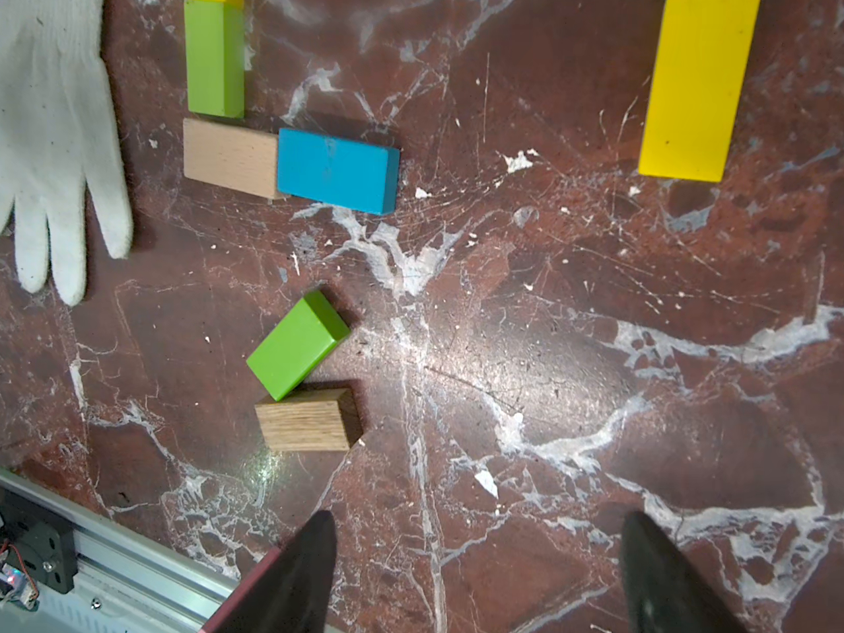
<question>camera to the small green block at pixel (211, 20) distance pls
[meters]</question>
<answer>~0.218 m</answer>
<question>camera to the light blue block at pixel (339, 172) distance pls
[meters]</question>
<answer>~0.214 m</answer>
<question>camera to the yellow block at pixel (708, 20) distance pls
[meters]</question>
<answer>~0.157 m</answer>
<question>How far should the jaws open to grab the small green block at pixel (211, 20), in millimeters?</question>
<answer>~28 mm</answer>
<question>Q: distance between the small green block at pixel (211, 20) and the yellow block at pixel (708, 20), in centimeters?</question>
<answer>~22.3 cm</answer>
